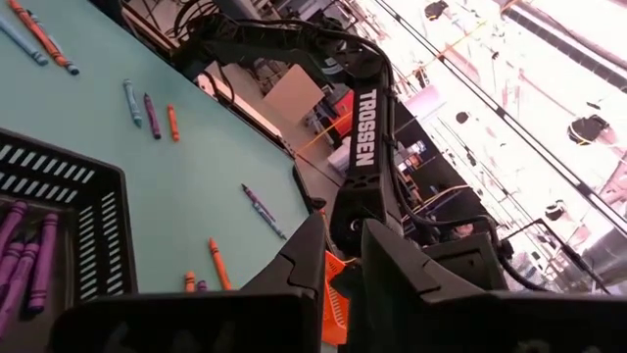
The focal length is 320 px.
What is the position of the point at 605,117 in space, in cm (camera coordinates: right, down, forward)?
(277.1, -58.1, 304.3)

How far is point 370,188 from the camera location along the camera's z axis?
31.6cm

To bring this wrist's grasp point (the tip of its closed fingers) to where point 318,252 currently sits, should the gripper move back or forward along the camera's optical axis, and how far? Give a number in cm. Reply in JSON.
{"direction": "back", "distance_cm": 3.1}

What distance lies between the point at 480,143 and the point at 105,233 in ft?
13.252

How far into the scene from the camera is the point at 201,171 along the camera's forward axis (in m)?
0.492

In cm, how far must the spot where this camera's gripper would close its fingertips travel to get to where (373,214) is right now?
19.7

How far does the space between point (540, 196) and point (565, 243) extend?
0.552 meters

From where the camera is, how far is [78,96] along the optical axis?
0.363 metres

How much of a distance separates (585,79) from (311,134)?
11.140 ft

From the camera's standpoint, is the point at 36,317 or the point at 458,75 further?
the point at 458,75

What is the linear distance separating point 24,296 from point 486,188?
4.057m

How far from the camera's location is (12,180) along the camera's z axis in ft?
0.772

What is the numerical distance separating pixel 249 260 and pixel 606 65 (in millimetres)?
3592

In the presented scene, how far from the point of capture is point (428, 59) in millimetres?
3926

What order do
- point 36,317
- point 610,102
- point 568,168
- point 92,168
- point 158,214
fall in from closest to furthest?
point 36,317
point 92,168
point 158,214
point 610,102
point 568,168

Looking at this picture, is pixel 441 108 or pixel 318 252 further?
pixel 441 108

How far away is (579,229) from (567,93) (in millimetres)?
1436

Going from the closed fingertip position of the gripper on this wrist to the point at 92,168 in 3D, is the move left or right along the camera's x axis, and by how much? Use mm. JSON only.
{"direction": "left", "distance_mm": 200}

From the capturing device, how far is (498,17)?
11.368ft

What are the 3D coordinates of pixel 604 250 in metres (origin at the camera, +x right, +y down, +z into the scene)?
(2.946, 0.757, 3.247)

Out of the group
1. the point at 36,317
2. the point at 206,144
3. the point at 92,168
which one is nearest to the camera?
the point at 36,317

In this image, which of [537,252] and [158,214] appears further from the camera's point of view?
[537,252]

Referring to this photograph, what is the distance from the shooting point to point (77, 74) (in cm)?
38.0

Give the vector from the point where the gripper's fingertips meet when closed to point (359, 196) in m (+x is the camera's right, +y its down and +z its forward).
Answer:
(0.029, 0.001, 0.207)

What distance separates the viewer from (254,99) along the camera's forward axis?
13.278 ft

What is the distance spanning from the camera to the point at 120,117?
40.4cm

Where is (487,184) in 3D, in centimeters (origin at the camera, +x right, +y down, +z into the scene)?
(194.5, 8.8, 366.9)
